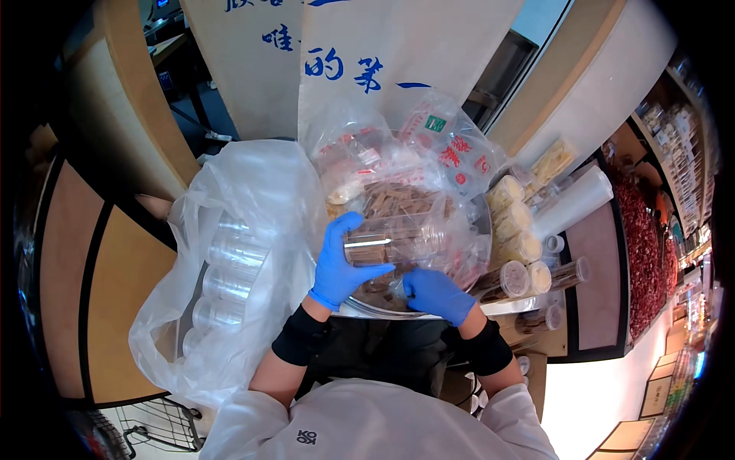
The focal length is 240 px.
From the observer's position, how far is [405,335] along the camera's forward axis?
21.69 inches

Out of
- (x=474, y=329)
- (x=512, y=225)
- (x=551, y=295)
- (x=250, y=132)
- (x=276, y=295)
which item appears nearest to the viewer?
(x=474, y=329)

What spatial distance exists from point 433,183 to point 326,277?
397 millimetres

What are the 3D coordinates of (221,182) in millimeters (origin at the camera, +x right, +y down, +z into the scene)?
(-244, -74, 319)

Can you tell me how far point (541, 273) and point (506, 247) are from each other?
110mm

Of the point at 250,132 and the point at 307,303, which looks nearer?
the point at 307,303

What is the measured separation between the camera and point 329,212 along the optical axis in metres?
0.55

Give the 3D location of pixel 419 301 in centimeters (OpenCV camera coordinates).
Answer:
(8.6, 13.2, 40.3)

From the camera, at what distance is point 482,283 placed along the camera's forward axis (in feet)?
1.56

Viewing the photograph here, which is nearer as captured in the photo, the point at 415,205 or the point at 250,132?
the point at 415,205

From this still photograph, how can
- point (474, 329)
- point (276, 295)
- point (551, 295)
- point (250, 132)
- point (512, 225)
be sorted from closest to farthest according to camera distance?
point (474, 329) → point (276, 295) → point (512, 225) → point (551, 295) → point (250, 132)

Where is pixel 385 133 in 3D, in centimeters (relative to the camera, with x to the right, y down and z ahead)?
(3.3, -23.8, 55.6)

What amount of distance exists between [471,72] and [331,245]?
58.5 centimetres

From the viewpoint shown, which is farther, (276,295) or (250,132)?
(250,132)

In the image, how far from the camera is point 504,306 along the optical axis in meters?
0.52

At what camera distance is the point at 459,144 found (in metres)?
0.49

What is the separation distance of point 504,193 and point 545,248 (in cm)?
31.3

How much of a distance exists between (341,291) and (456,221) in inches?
12.36

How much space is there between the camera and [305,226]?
1.279 feet

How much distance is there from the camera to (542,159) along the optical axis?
19.47 inches

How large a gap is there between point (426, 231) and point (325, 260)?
21.1 centimetres

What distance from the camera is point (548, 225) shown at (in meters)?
0.59

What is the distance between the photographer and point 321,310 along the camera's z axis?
34.7 cm
